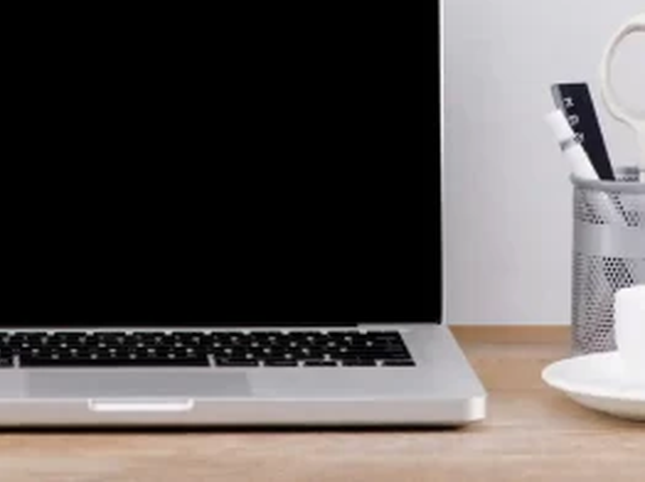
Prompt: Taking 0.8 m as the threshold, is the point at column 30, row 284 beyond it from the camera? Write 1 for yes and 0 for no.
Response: 1

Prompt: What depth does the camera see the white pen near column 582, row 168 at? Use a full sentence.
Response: In this image, the depth of the white pen near column 582, row 168 is roughly 1.37 m.

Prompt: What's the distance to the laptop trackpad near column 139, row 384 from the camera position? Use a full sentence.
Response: The laptop trackpad near column 139, row 384 has a depth from the camera of 1.29 m.

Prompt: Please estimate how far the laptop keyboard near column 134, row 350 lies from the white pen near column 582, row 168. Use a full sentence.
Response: The laptop keyboard near column 134, row 350 and the white pen near column 582, row 168 are 0.25 m apart.

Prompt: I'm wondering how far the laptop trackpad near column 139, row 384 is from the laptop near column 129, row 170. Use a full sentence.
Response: The distance separating the laptop near column 129, row 170 and the laptop trackpad near column 139, row 384 is roughly 0.14 m.

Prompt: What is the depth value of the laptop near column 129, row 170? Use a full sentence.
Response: The z-distance from the camera to the laptop near column 129, row 170 is 1.39 m.

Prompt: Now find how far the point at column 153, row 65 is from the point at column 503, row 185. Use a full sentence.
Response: The straight-line distance between the point at column 503, row 185 and the point at column 153, row 65 is 0.22 m.

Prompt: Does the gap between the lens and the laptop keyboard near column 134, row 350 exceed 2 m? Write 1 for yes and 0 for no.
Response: 0

